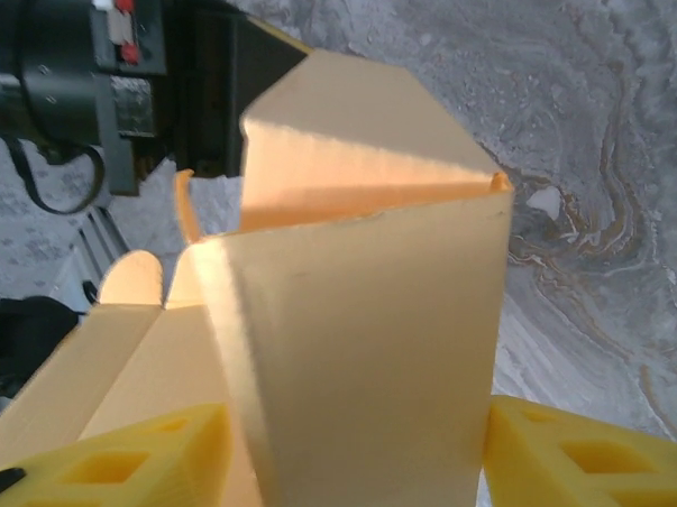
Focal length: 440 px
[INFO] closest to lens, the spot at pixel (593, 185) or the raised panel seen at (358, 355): the raised panel seen at (358, 355)
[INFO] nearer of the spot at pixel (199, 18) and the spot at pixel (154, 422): the spot at pixel (154, 422)
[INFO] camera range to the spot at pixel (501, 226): 0.06m
